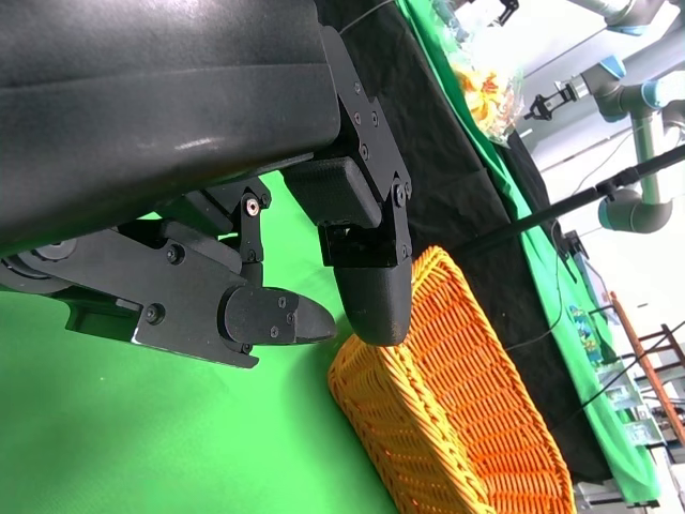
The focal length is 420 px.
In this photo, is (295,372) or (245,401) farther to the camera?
(295,372)

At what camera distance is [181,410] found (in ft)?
0.729

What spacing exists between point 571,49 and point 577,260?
0.708 metres

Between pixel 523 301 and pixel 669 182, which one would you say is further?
pixel 669 182

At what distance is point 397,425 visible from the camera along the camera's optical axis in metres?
0.283

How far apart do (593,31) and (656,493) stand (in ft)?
4.381

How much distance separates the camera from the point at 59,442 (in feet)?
0.574

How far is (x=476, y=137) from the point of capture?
79.3 centimetres

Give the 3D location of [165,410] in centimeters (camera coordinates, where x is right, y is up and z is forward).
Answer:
(-9.6, -7.9, 21.5)

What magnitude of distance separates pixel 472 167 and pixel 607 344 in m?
0.640

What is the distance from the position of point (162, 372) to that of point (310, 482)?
0.123 m

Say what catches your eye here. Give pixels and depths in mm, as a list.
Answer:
- basket [460,418]: 430 mm

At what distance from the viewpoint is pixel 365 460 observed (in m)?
0.319

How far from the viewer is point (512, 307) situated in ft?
2.797

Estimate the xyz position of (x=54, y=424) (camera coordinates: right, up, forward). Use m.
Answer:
(-0.126, -0.071, 0.176)

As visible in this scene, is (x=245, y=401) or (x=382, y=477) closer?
(x=245, y=401)

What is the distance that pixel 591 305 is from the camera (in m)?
1.292

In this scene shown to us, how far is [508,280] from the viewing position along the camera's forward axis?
0.838 m
